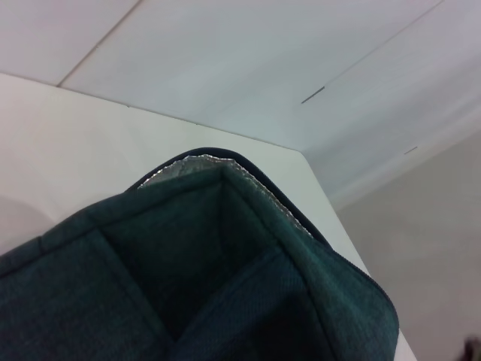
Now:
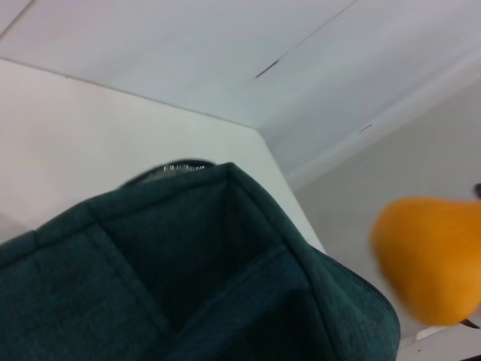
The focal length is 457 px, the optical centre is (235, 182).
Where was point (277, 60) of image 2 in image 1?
[323, 87]
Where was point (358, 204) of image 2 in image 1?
[403, 226]
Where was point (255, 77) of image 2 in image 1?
[301, 103]
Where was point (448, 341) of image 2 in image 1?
out of view
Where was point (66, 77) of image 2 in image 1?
[127, 106]
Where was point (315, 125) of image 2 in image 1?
[359, 148]
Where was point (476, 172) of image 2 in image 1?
out of view
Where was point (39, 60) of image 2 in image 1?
[104, 92]
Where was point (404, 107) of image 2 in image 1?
[452, 130]
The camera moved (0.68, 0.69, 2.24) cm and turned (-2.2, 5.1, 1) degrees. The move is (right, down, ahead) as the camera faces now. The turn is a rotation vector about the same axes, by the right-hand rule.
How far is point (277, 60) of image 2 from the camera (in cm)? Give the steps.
Same point in image 1: (323, 87)
Lens distortion: small
With the camera's turn undone = (323, 87) rotated by (2.2, -5.1, -1) degrees = (280, 69)
Parallax in y = 69 - 60 = 9 px, too small to triangulate
Depth: about 66.5 cm
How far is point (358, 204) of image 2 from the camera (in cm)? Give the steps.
Same point in image 1: (403, 226)
Lens distortion: small
With the camera's turn undone = (403, 226) rotated by (2.2, -5.1, -1) degrees = (358, 205)
Parallax in y = 205 - 204 = 1 px, too small to triangulate
Depth: about 150.8 cm
